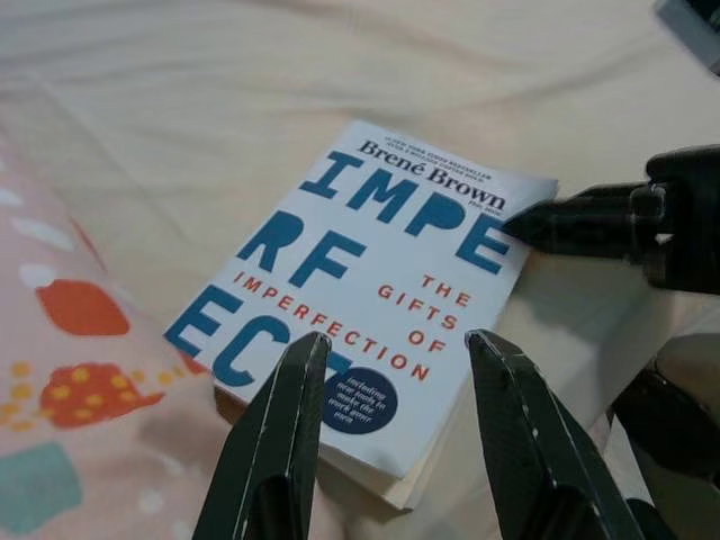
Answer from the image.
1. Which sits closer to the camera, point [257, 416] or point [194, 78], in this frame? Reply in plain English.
Looking at point [257, 416] and point [194, 78], what sits nearer the lens is point [257, 416].
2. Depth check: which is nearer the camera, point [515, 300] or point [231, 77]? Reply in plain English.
Point [515, 300] and point [231, 77] differ in depth, and the closer of them is point [515, 300].
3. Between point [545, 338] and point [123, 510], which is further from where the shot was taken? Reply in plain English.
In terms of distance to the camera, between point [123, 510] and point [545, 338] the larger belongs to point [545, 338].
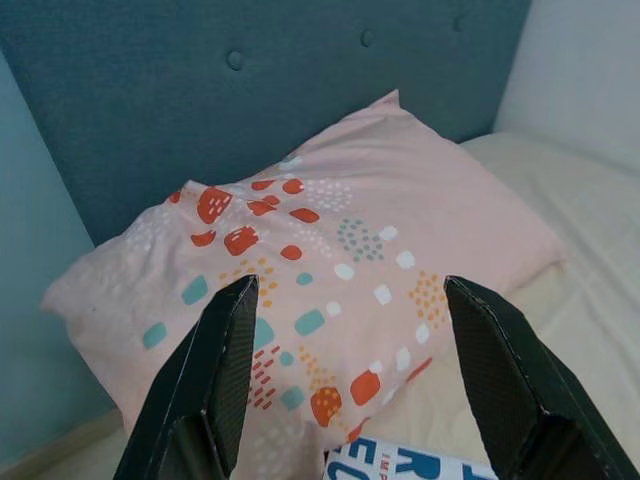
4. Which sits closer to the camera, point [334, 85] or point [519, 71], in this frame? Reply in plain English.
Looking at point [334, 85] and point [519, 71], what sits nearer the lens is point [334, 85].
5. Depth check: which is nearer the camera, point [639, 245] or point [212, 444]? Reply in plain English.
Point [639, 245] and point [212, 444] differ in depth, and the closer of them is point [212, 444].
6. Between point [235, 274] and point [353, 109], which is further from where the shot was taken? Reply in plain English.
In terms of distance to the camera, between point [353, 109] and point [235, 274] the larger belongs to point [353, 109].
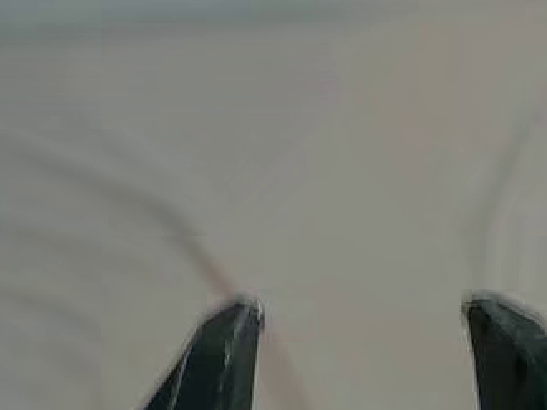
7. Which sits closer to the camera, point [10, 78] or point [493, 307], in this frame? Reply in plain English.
Looking at point [10, 78] and point [493, 307], what sits nearer the lens is point [493, 307].
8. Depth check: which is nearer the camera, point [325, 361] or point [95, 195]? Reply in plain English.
Point [325, 361] and point [95, 195] differ in depth, and the closer of them is point [325, 361].
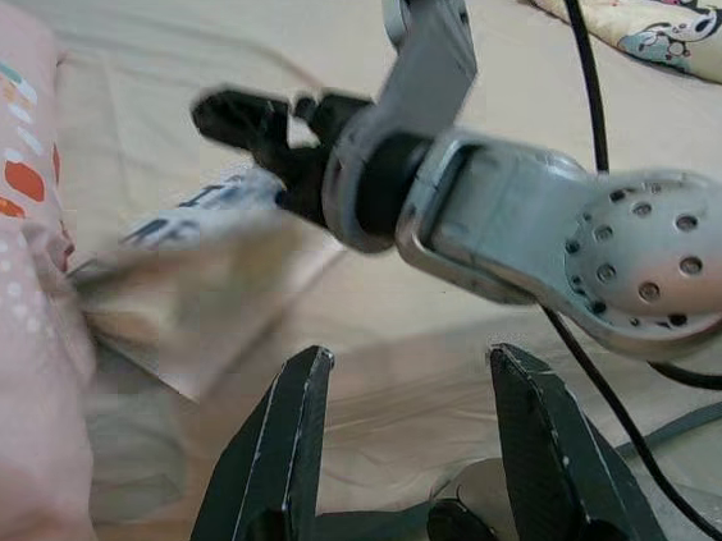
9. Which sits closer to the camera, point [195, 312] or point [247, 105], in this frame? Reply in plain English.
Looking at point [195, 312] and point [247, 105], what sits nearer the lens is point [247, 105].
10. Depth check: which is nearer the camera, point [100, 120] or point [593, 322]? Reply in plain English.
Point [100, 120] and point [593, 322] differ in depth, and the closer of them is point [593, 322].
